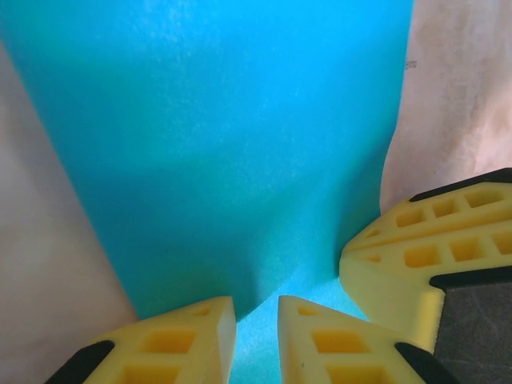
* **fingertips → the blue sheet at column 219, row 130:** 5.3 cm.
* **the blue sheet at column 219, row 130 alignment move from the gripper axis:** Left by 0.9 cm and up by 5.2 cm.
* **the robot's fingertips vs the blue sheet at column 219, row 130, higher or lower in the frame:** Lower.
